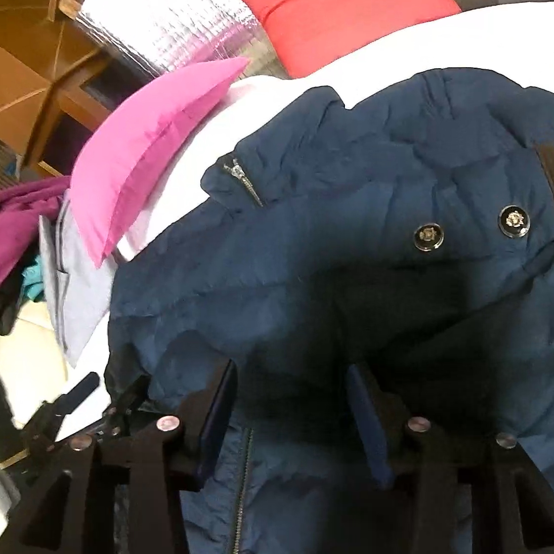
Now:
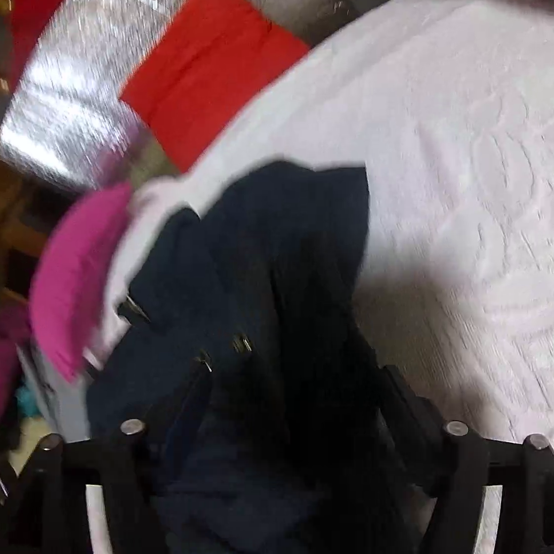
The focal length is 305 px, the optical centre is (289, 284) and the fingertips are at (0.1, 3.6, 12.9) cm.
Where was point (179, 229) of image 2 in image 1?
[328, 105]
